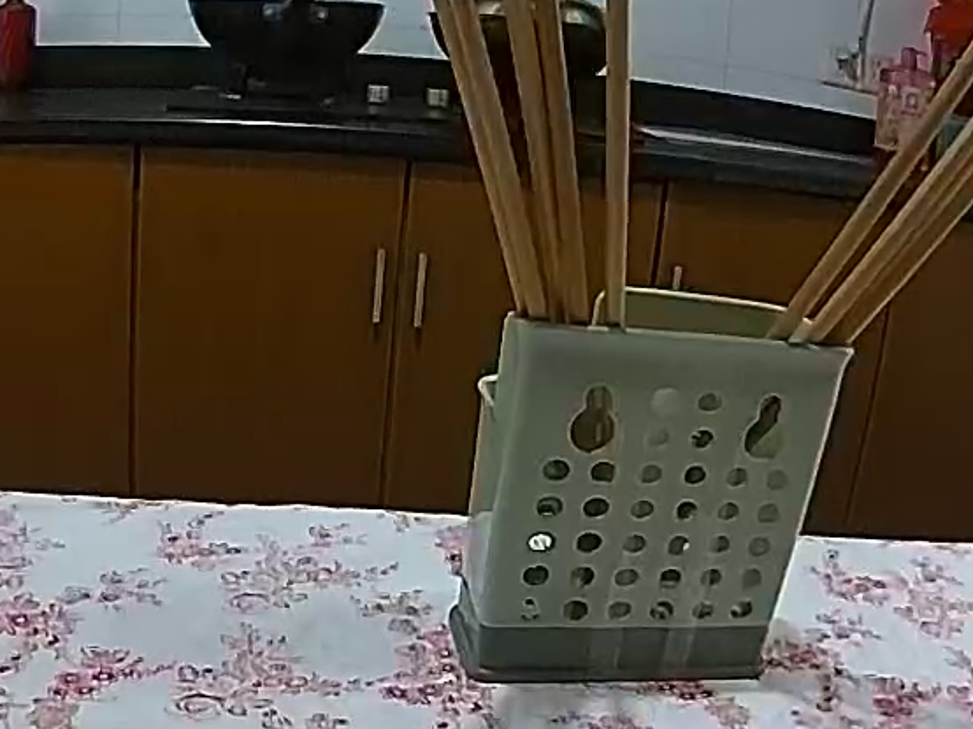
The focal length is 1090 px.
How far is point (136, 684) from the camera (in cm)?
38.2
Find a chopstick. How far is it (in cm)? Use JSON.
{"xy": [480, 95], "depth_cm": 30.0}
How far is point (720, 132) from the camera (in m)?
1.960
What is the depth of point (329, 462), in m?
1.599
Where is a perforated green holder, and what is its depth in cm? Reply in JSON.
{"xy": [647, 468], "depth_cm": 37.7}
